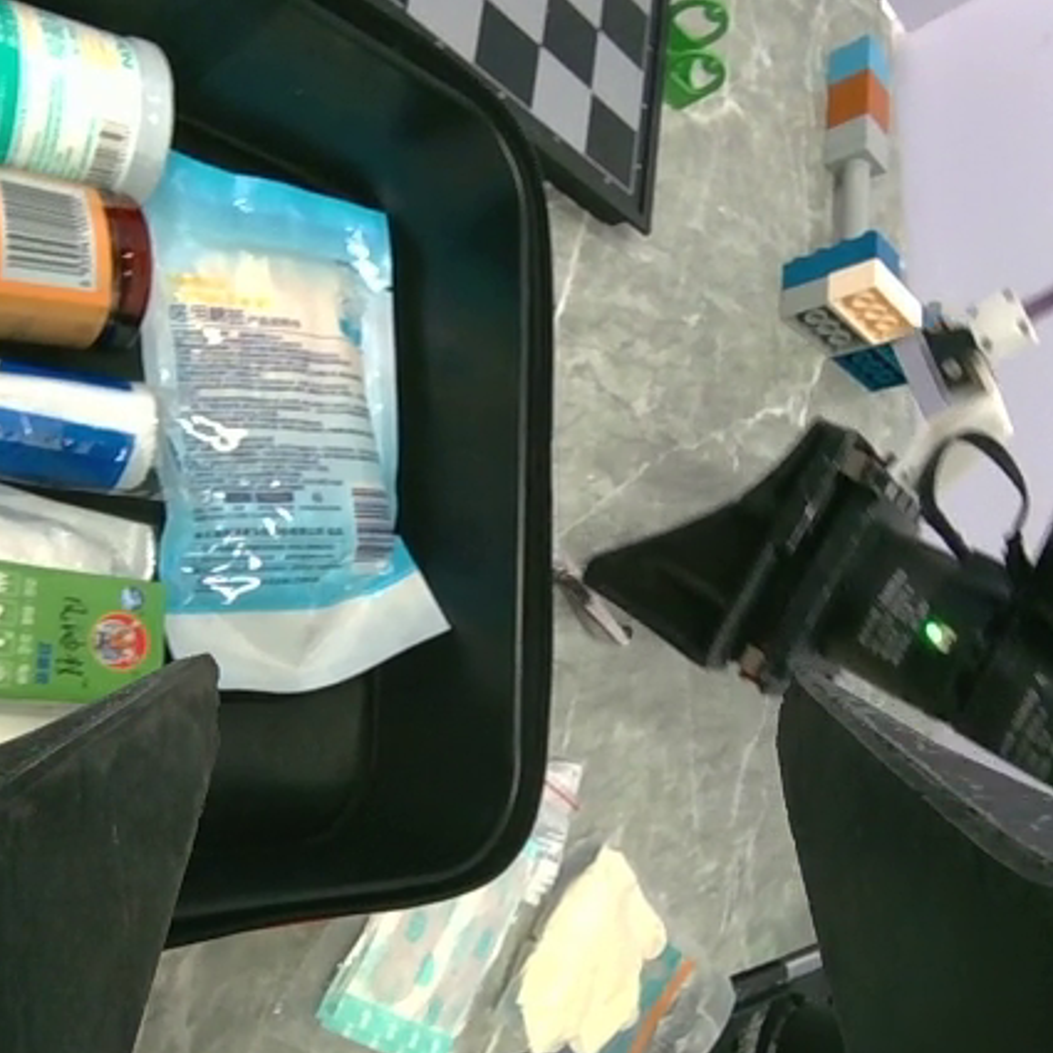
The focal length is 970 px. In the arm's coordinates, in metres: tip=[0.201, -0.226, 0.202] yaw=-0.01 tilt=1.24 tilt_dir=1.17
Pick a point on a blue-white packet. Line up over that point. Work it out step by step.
Blue-white packet: pixel (293, 578)
Spot straight below the gripper: (53, 708)
Offset right in the image ≈ 0.066 m
Offset up in the image ≈ 0.044 m
Image right, in the arm's axes = (cos(yaw), sin(yaw)) = (cos(-0.01), sin(-0.01)) = (1.000, -0.010)
Image up, in the arm's axes = (-sin(yaw), cos(yaw)) = (0.010, 1.000)
Move = offset right × image right + offset up × image up = 0.066 × (1.000, -0.010) + 0.044 × (0.010, 1.000) = (0.066, 0.043) m
New position = tip + move = (0.201, -0.226) + (0.066, 0.043) = (0.267, -0.183) m
Length of the move = √(0.066² + 0.043²) = 0.079 m
Already lined up (within 0.02 m)? 0.079 ≥ 0.02, so no
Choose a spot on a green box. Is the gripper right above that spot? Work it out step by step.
Green box: pixel (11, 633)
Spot straight below the gripper: (53, 708)
Offset right in the image ≈ -0.020 m
Offset up in the image ≈ 0.017 m
Image right, in the arm's axes = (cos(yaw), sin(yaw)) = (cos(-0.01), sin(-0.01)) = (1.000, -0.010)
Image up, in the arm's axes = (-sin(yaw), cos(yaw)) = (0.010, 1.000)
Move = offset right × image right + offset up × image up = -0.020 × (1.000, -0.010) + 0.017 × (0.010, 1.000) = (-0.020, 0.017) m
New position = tip + move = (0.201, -0.226) + (-0.020, 0.017) = (0.181, -0.209) m
Length of the move = √((-0.020)² + 0.017²) = 0.026 m
Lined up (within 0.02 m)? 0.026 ≥ 0.02, so no
